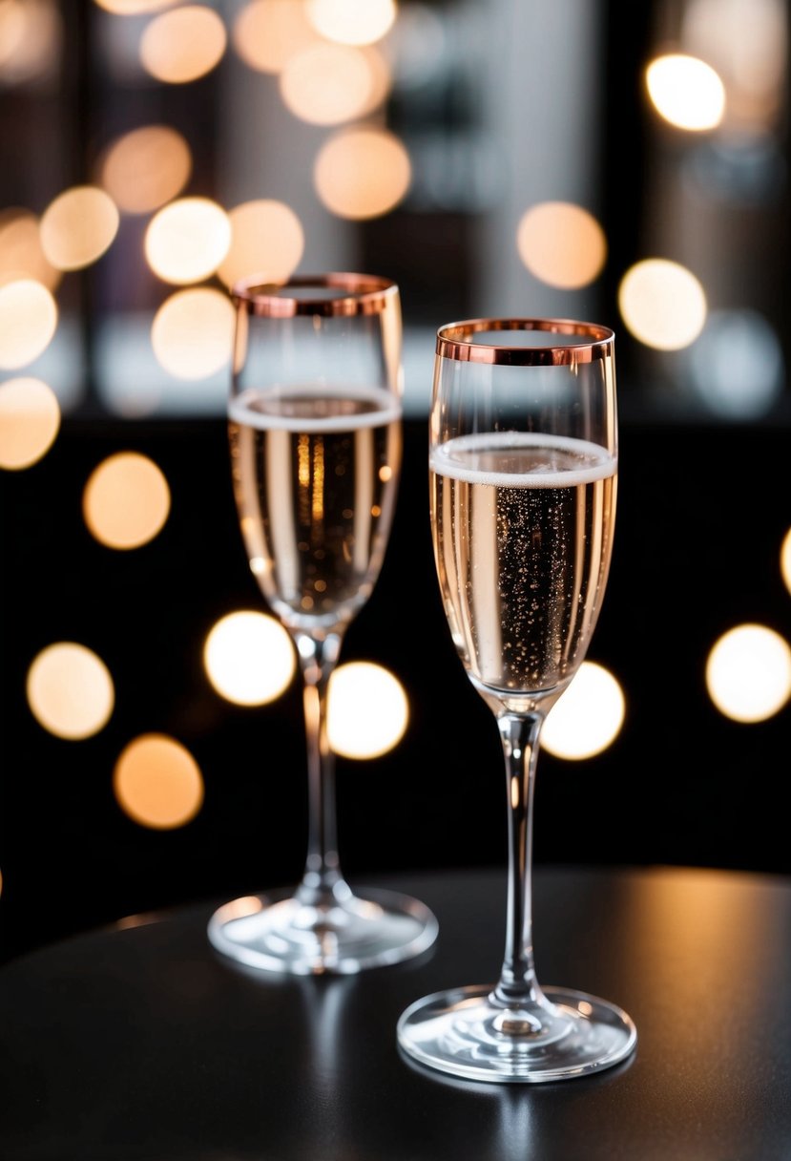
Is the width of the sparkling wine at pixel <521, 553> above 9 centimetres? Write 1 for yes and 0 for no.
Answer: 0
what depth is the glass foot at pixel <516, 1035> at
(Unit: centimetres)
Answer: About 76.9 centimetres.
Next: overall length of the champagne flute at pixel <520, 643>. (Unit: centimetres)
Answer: About 21.8 centimetres.
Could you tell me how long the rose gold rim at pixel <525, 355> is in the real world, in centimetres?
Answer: About 4.9 centimetres.
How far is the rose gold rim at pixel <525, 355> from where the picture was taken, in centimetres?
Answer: About 71.4 centimetres.
